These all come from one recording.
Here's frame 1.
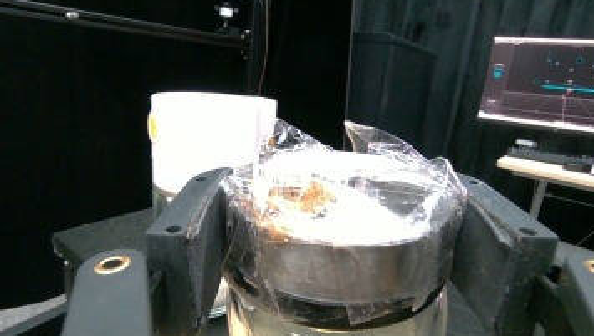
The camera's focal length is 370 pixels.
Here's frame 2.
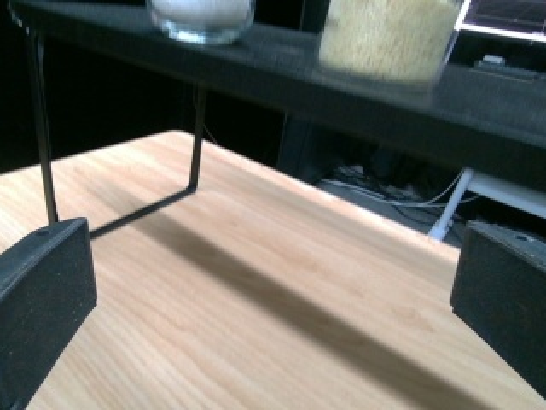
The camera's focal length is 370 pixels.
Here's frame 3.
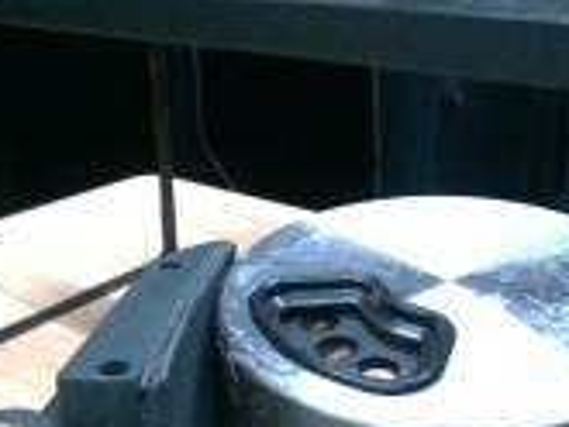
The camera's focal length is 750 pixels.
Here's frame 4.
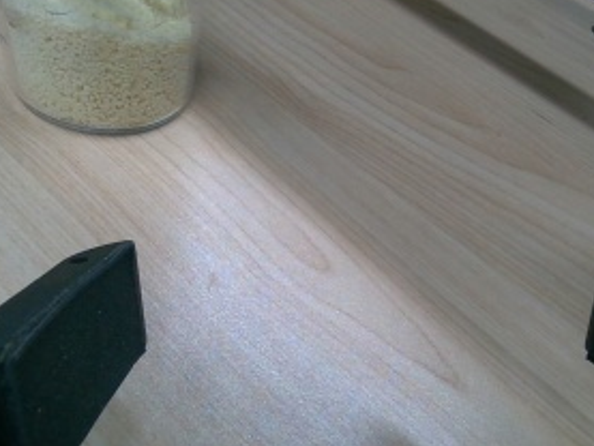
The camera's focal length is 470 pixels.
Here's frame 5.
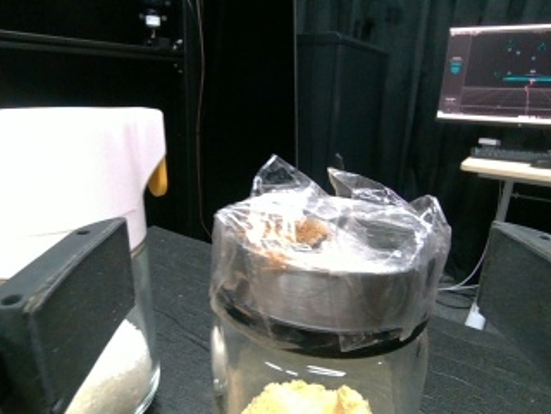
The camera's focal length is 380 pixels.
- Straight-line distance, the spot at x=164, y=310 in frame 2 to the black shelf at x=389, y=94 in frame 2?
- Around 0.8 feet.
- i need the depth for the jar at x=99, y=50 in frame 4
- Its depth is about 0.4 feet.
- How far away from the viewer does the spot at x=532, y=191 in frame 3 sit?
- 7.1 feet.
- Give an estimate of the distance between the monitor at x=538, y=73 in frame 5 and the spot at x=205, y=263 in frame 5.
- Close to 5.2 feet.
